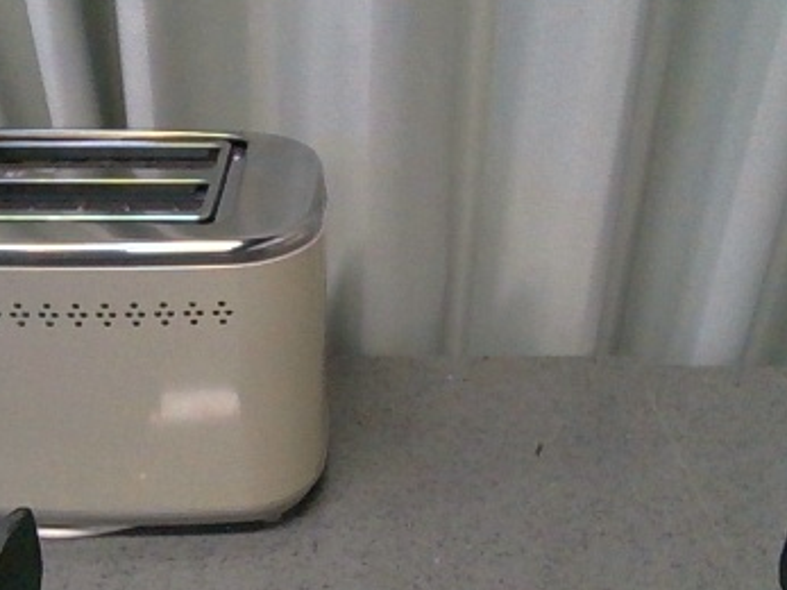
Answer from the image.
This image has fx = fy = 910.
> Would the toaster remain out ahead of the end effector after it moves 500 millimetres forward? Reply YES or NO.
NO.
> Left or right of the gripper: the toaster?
Left.
